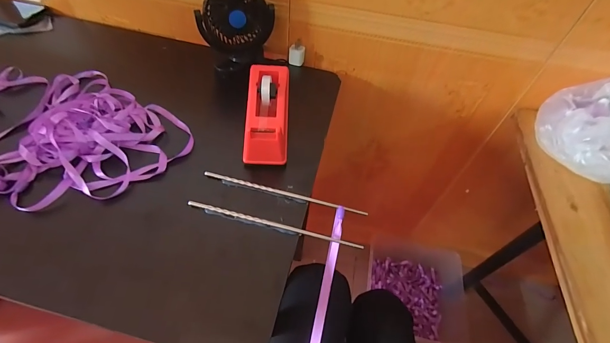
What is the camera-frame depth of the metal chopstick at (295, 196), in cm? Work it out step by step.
Edges: (204, 172), (368, 214)
Actual size across the view ≈ 22.5 cm
Size in pixels = sqrt((368 - 204)^2 + (214 - 172)^2) = 169 px
Focal length ≈ 310 px
Distance from the camera = focal length * actual size / size in pixels = 310 * 22.5 / 169 = 41.3 cm
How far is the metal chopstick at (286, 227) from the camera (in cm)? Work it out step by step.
Edges: (187, 203), (362, 248)
Actual size across the view ≈ 22.5 cm
Size in pixels = sqrt((362 - 187)^2 + (248 - 203)^2) = 181 px
Distance from the camera = focal length * actual size / size in pixels = 310 * 22.5 / 181 = 38.5 cm
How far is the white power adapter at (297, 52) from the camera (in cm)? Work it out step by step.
Edges: (298, 38), (296, 66)
Actual size across the view ≈ 5.4 cm
Size in pixels = sqrt((298 - 296)^2 + (66 - 38)^2) = 28 px
Distance from the camera = focal length * actual size / size in pixels = 310 * 5.4 / 28 = 59.8 cm
